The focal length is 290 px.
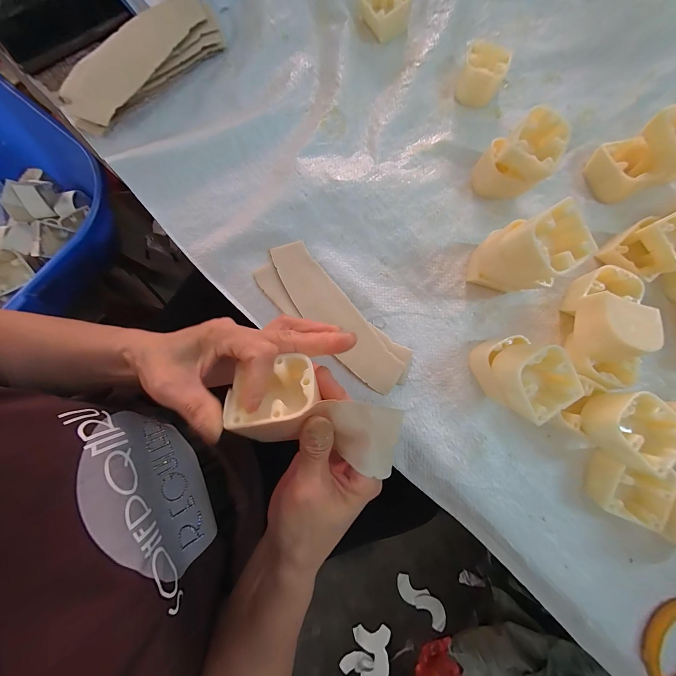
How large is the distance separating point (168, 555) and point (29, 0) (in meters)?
0.650

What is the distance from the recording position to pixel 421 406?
0.289 meters

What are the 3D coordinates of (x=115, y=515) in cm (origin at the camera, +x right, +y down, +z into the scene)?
(-14.5, 11.6, 19.0)

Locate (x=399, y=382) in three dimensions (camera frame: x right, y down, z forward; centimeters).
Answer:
(6.2, 4.4, 29.1)

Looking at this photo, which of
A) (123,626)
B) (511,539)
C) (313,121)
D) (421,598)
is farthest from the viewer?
(421,598)

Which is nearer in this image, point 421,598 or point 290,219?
point 290,219

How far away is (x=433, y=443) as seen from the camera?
0.282 metres

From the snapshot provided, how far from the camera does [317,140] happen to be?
32.4cm

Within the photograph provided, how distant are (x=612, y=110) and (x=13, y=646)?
2.244 ft

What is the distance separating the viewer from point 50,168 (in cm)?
63.9

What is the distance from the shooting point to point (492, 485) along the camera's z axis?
0.276 meters

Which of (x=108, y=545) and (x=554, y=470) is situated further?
(x=554, y=470)

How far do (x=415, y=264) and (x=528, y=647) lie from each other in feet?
3.018

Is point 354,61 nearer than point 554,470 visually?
No

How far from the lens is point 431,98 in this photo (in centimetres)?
35.2

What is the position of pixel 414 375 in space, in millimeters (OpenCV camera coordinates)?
(77, 38, 292)

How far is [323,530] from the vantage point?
18.5 centimetres

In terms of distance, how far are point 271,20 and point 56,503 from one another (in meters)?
0.525

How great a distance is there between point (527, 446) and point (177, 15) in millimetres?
588

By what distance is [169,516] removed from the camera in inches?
9.32

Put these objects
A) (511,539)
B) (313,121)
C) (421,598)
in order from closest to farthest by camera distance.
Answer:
(511,539)
(313,121)
(421,598)

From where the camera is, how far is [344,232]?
31.5cm

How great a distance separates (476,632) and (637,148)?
1002mm
